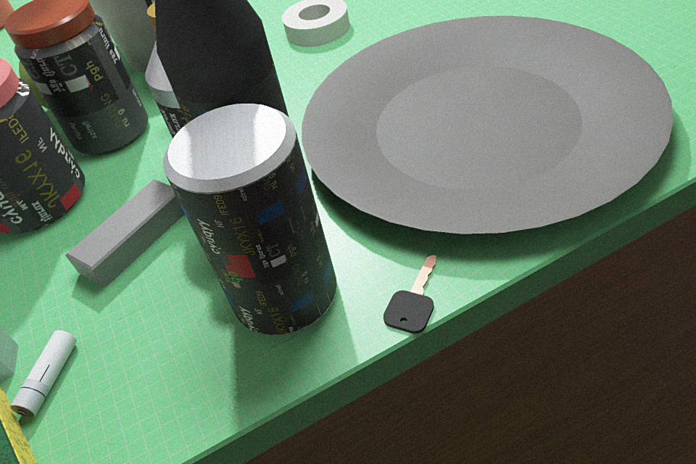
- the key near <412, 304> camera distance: 0.353 meters
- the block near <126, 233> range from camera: 0.409 meters
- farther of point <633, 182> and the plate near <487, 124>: the plate near <487, 124>
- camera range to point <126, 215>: 0.422 meters
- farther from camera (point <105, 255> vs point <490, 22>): point <490, 22>
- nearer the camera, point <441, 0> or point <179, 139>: point <179, 139>
